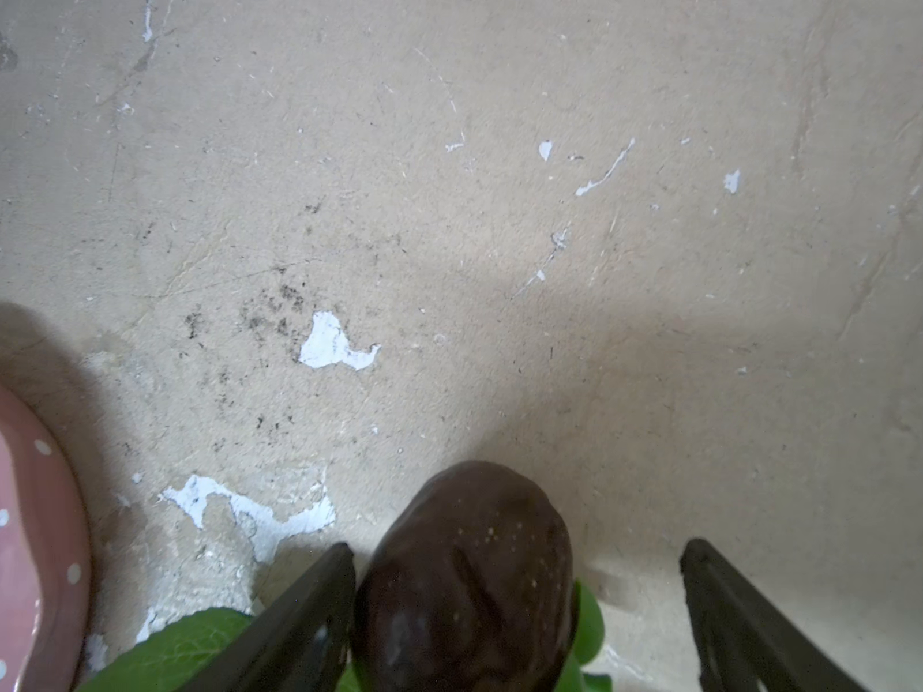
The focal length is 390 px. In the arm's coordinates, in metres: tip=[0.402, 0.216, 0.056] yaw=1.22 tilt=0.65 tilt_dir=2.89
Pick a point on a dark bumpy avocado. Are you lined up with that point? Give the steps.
Dark bumpy avocado: at (464, 609)
Spot straight below the gripper: (516, 567)
Error right in the image ≈ -0.010 m
Error up in the image ≈ -0.004 m
Image right, in the arm's axes = (cos(yaw), sin(yaw)) = (cos(1.22), sin(1.22)) = (0.344, 0.939)
Image up, in the arm's axes = (-sin(yaw), cos(yaw)) = (-0.939, 0.344)
Move = error right × image right + error up × image up = -0.010 × (0.344, 0.939) + (-0.004) × (-0.939, 0.344) = (0.000, -0.011) m
Target = tip + move = (0.402, 0.216) + (0.000, -0.011) = (0.402, 0.205) m
Length of the move = √(0.000² + (-0.011)²) = 0.011 m
Lined up (within 0.02 m)? 0.011 < 0.02, so yes
